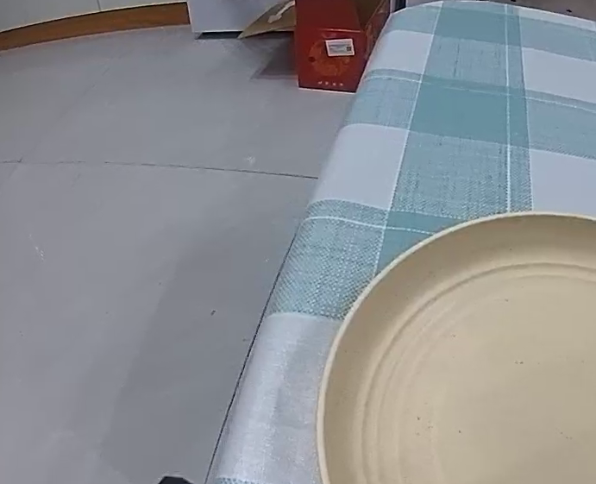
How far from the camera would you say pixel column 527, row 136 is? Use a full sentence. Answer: The camera's distance to pixel column 527, row 136 comes out to 30.7 cm.
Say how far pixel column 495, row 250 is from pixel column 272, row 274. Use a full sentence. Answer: Pixel column 272, row 274 lies at a distance from pixel column 495, row 250 of about 66.7 cm.
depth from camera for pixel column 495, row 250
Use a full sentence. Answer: From the viewpoint of this photo, pixel column 495, row 250 is 22.2 cm away.
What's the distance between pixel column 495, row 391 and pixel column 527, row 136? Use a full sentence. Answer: The Euclidean distance from pixel column 495, row 391 to pixel column 527, row 136 measures 18.6 cm.
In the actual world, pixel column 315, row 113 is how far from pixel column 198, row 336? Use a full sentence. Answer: The distance separating pixel column 315, row 113 and pixel column 198, row 336 is roughly 59.3 cm.
